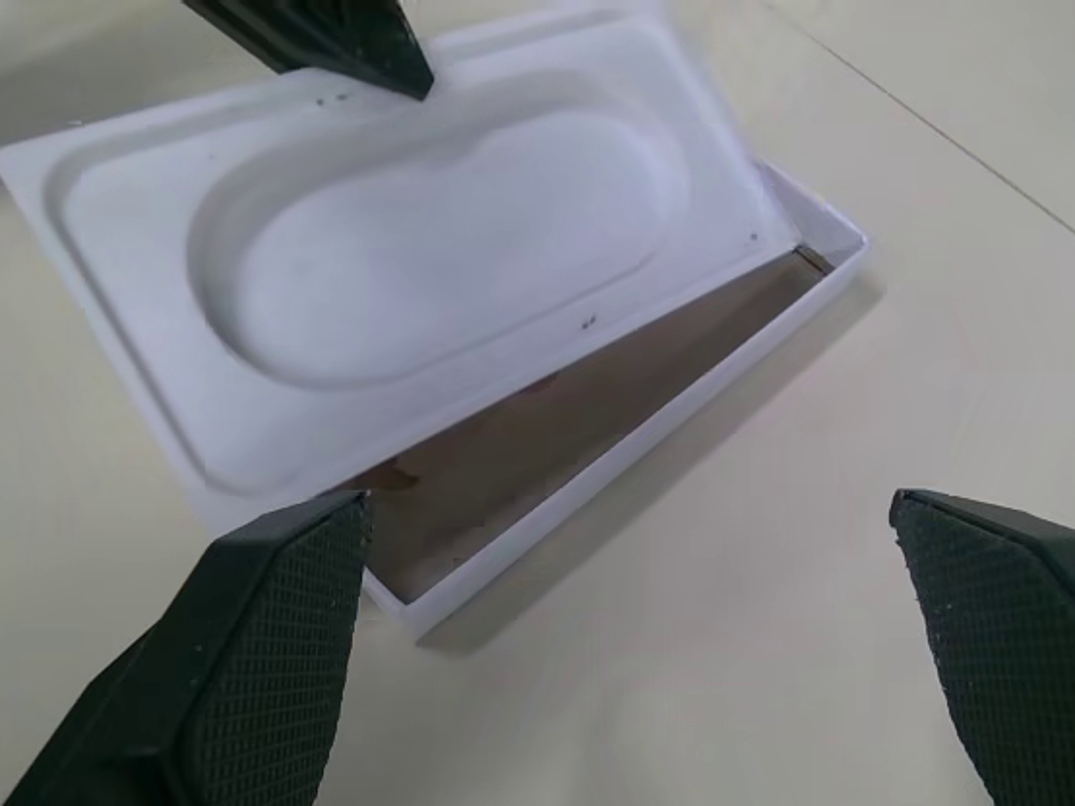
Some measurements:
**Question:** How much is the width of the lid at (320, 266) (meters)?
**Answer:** 0.074 m

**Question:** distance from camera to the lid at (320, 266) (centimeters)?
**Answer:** 15.0 cm

